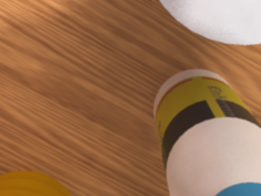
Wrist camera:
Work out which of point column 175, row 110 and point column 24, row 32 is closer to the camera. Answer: point column 175, row 110
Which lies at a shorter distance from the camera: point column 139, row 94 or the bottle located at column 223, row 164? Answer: the bottle located at column 223, row 164
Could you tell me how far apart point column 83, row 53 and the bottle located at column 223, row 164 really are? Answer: 12.0 centimetres
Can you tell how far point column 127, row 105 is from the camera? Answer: 27.5 centimetres
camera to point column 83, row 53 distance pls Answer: 26.6 centimetres
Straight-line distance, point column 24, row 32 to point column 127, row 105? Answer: 6.9 centimetres
